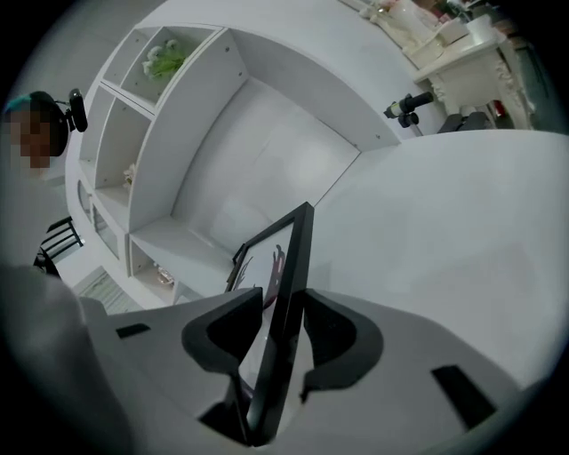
Subtracting the depth of the spot at pixel (380, 272) from that of the spot at pixel (392, 171) gives 7.8 cm.
Of the spot at pixel (303, 183) and the spot at pixel (324, 105), the one nearer the lens is the spot at pixel (324, 105).
The actual distance between the spot at pixel (392, 171) and the spot at pixel (293, 131) is close to 35.6 cm.
From where the picture was taken, the spot at pixel (354, 267) is about 16.7 cm away.
The distance from the camera to the spot at pixel (163, 183) is 37.9 cm.
The Euclidean distance from the spot at pixel (163, 183) to the spot at pixel (380, 272) measures 64.2 cm.
A string stretched from the spot at pixel (354, 267) to the spot at pixel (324, 105) would measure 42.2 cm.
